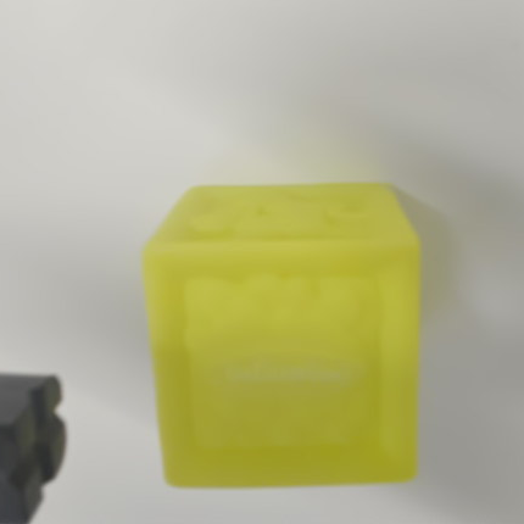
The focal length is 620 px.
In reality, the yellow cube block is 5 cm wide.
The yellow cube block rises 5 cm from the work surface.
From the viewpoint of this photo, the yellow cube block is 12 cm away.
